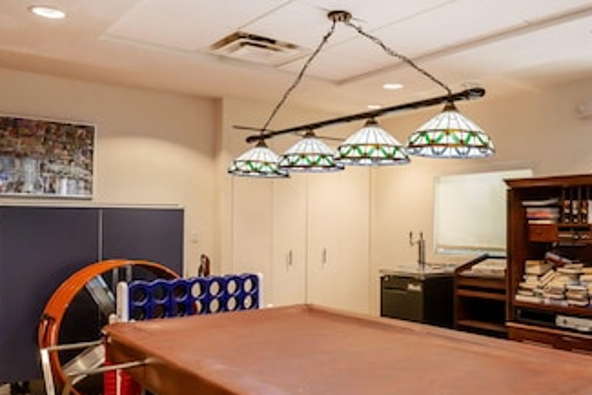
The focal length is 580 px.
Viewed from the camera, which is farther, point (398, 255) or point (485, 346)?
point (398, 255)

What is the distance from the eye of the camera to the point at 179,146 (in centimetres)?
586

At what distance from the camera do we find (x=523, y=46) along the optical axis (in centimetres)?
375

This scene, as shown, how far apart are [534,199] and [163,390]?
11.2ft

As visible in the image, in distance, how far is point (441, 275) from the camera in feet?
17.6

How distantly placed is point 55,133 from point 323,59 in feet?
7.98

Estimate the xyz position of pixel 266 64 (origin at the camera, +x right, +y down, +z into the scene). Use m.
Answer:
(-0.19, -1.00, 4.58)

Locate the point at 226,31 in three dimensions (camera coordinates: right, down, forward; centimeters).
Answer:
(-41, -103, 382)

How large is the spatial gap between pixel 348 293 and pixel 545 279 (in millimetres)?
2641

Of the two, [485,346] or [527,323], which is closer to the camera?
[485,346]

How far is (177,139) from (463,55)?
9.72 feet

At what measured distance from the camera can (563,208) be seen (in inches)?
170

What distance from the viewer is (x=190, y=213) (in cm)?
588

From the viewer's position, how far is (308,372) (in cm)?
242

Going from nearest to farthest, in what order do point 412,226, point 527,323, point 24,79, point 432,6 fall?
point 432,6, point 527,323, point 24,79, point 412,226

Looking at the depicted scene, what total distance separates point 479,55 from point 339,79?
1.31 meters

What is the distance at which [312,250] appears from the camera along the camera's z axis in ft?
20.9

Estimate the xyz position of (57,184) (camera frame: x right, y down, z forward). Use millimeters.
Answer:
(-1978, -87, 5290)

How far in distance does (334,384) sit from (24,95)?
13.5 feet

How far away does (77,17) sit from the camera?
11.8ft

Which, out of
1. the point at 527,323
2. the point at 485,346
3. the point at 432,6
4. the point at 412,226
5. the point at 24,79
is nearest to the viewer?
the point at 485,346

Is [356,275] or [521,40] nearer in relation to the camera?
[521,40]

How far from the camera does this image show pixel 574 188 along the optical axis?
434cm
